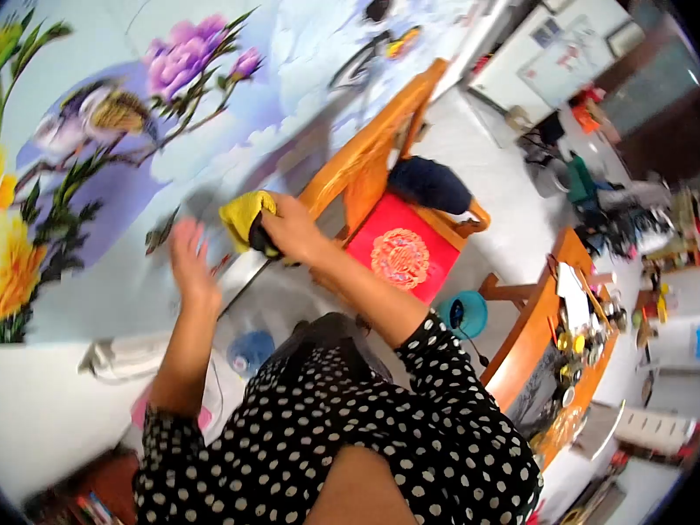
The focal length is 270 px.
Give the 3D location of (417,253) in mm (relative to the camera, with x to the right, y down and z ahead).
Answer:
(272, -34, 1060)

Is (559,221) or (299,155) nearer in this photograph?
(299,155)

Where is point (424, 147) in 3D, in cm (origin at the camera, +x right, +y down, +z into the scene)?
(43.9, -65.5, 140.8)

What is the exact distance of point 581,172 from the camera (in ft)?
5.04

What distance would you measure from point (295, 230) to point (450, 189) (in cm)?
74.7

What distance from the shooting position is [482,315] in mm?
1341

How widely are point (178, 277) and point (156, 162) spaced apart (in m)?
0.18

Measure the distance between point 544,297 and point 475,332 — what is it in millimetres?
584

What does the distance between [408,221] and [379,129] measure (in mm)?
623

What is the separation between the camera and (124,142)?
227mm

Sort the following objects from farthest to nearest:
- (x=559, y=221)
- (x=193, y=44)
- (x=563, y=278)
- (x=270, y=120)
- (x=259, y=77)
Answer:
1. (x=559, y=221)
2. (x=563, y=278)
3. (x=270, y=120)
4. (x=259, y=77)
5. (x=193, y=44)

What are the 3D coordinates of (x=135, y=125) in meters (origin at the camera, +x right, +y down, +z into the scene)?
(-0.271, -0.172, 0.226)

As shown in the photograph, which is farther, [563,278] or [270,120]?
[563,278]

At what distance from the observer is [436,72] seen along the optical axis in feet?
1.70

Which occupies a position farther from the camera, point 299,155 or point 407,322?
point 299,155

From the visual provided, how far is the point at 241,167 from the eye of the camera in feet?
1.71

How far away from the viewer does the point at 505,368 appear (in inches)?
30.53

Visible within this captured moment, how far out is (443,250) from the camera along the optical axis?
1.07 metres

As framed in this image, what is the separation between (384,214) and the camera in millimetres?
1037

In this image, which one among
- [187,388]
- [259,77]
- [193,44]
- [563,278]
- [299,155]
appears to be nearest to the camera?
[193,44]

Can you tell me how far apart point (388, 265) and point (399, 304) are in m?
0.70

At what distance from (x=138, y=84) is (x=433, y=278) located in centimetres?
108.9

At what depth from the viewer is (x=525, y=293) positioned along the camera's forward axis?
3.033ft
